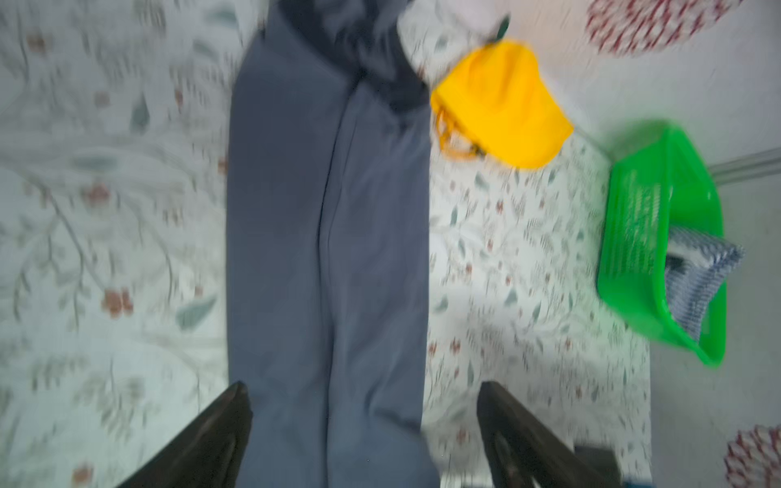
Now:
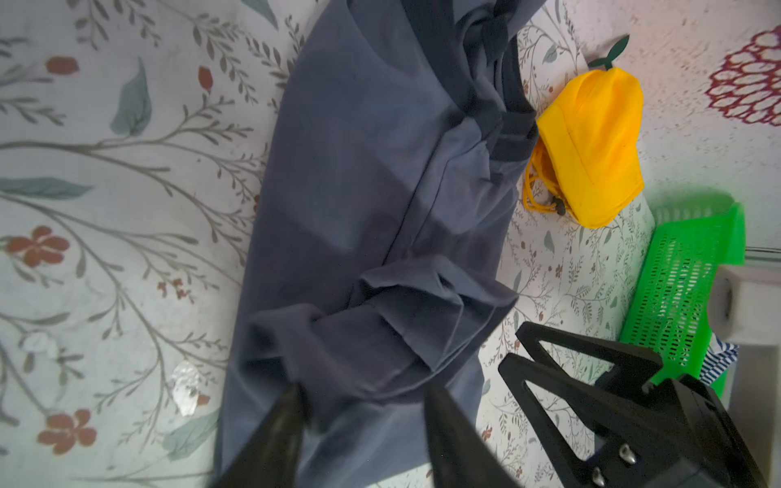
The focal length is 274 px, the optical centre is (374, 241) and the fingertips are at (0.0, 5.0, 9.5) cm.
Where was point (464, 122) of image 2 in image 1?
[358, 87]
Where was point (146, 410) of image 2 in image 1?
[162, 294]
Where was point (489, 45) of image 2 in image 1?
[366, 37]
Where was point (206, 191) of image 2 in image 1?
[187, 158]
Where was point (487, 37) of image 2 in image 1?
[364, 32]
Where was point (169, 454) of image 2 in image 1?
[179, 325]
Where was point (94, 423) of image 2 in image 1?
[132, 300]
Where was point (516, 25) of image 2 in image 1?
[382, 22]
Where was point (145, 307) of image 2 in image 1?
[156, 230]
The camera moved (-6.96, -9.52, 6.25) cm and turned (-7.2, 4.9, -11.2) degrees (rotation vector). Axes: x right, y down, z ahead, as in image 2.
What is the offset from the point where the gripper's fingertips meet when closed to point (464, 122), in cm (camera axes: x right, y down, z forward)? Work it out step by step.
Same point in image 1: (358, 87)
Lens distortion: small
Without the rotation = (358, 87) rotated by (7.2, -4.9, 11.2) degrees = (369, 35)
Shift in x = 369 - 464 = -95 px
Pixels from centre = 369 - 374 = -5 px
Depth = (focal length * move right - pixels from centre * move ahead) / shift = (274 * (-6.96) - (-5) * 6.25) / (-95) = (-1907.04 - (-31.25)) / (-95) = -1875.79 / (-95) = 19.7 cm
Right of the camera ~ 6.6 cm
Down from the camera ~ -8.1 cm
From the fingertips = (right, down, depth) - fingertips = (6.6, -8.1, 19.7) - (0.0, 5.0, 9.5) = (6.6, -13.1, 10.2) cm
Is that point where the fingertips would close? no
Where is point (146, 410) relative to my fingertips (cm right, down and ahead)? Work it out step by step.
Same point in image 1: (162, 294)
Lens distortion: small
Without the rotation = (162, 294) rotated by (7.2, -4.9, 11.2) degrees = (120, 215)
Shift in y = 215 - 410 = -195 px
Pixels from centre = 215 - 241 = -26 px
Depth = (focal length * move down - pixels from centre * move ahead) / shift = (274 * (-9.52) - (-26) * 6.25) / (-195) = (-2608.48 - (-162.5)) / (-195) = -2445.98 / (-195) = 12.5 cm
Right of the camera ~ -10.4 cm
Down from the camera ~ 7.2 cm
From the fingertips = (right, down, depth) - fingertips = (-10.4, 7.2, 12.5) - (0.0, 5.0, 9.5) = (-10.4, 2.2, 3.0) cm
Is that point where the fingertips would close? no
